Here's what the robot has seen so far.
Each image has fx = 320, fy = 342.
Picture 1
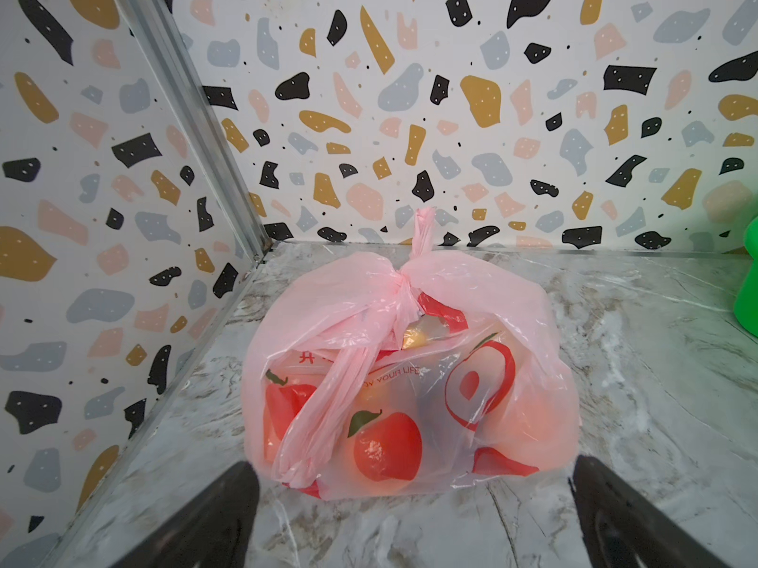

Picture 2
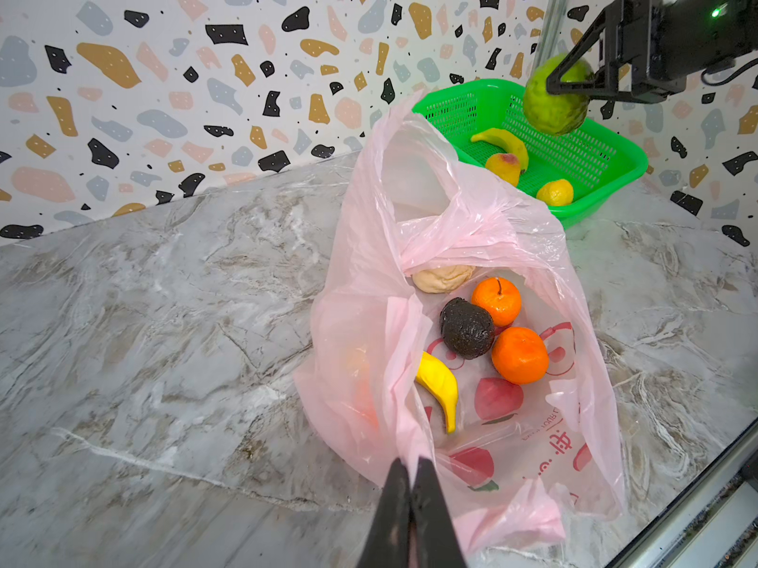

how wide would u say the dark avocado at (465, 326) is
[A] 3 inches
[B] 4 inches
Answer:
[A]
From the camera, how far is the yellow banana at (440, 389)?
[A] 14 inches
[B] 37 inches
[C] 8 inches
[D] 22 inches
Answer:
[A]
